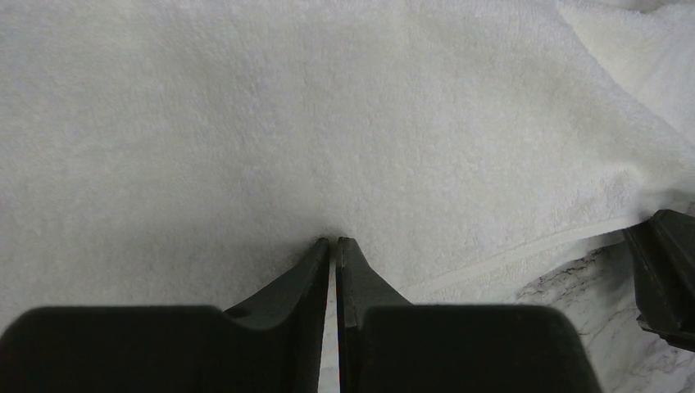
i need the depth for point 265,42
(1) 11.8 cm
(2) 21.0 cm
1
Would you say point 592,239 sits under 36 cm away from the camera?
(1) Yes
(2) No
1
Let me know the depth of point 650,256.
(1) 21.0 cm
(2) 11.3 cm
1
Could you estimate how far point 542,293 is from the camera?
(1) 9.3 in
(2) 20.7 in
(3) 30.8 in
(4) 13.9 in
1
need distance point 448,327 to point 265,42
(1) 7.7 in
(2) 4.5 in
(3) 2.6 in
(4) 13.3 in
2
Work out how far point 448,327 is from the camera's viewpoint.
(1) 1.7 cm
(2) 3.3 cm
2
